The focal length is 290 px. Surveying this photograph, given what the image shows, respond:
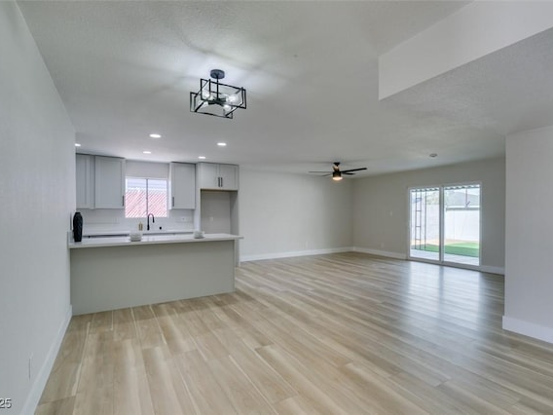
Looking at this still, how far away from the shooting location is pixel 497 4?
5.06ft

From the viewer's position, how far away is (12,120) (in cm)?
149

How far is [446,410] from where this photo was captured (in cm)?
201

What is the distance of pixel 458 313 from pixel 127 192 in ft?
21.4

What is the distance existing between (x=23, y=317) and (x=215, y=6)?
2118 millimetres

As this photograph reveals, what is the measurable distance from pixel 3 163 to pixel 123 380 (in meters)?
1.85

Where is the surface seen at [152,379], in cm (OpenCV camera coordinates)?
(-101, 139, 230)

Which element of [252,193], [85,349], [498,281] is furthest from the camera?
[252,193]

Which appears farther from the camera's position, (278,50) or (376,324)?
(376,324)

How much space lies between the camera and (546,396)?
7.29ft

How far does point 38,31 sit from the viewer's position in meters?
1.79

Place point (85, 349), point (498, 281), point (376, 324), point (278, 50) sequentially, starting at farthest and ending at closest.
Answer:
point (498, 281) → point (376, 324) → point (85, 349) → point (278, 50)

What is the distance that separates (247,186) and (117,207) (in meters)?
3.27

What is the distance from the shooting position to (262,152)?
17.9 ft

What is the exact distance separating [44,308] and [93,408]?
85 centimetres

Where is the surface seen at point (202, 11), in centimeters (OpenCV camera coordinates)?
(-42, -111, 161)

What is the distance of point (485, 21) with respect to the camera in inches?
63.4

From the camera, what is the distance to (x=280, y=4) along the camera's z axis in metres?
1.57

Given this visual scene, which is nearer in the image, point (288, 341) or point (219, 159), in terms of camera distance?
point (288, 341)

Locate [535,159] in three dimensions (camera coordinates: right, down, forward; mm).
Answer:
(2961, -551, 3375)

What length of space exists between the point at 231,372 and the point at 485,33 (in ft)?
9.59

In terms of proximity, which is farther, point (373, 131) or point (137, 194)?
point (137, 194)

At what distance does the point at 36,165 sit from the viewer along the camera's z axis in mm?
1942
